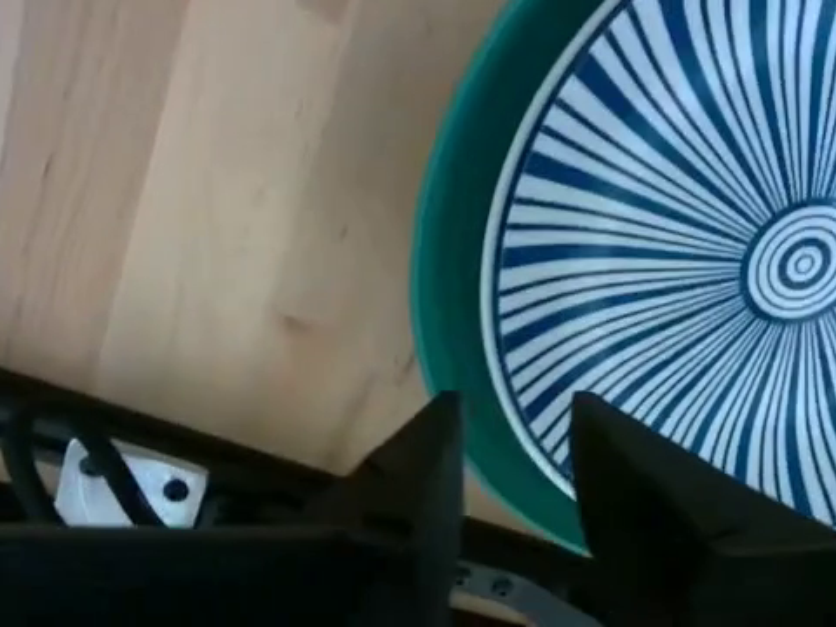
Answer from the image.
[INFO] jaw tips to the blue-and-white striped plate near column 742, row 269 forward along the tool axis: 9.1 centimeters
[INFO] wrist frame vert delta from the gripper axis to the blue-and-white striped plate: up: 0.6 centimeters
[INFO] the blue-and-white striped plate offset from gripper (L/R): right: 9.1 centimeters
